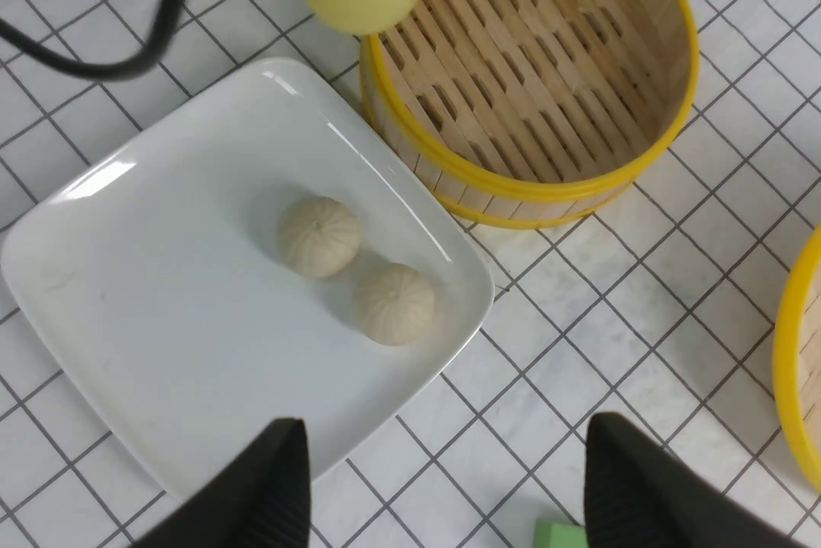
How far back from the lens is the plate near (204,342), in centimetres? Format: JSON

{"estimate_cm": 43.6}

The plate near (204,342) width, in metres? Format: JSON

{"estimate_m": 0.243}

